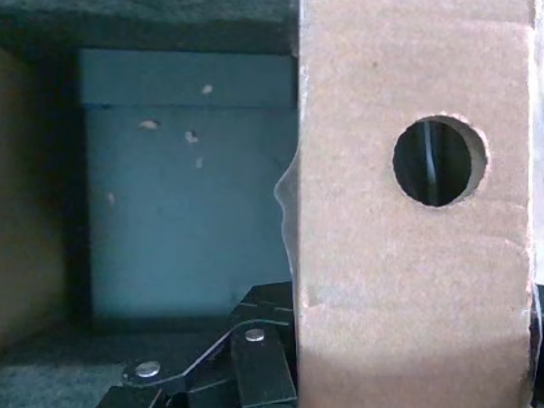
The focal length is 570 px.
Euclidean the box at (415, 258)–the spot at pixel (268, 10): 297 mm
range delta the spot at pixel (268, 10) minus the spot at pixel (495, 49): 266 mm
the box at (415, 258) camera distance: 112 mm
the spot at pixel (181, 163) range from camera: 462 mm
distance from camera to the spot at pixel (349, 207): 114 mm
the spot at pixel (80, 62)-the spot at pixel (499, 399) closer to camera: the spot at pixel (499, 399)
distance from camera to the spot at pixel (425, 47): 112 mm
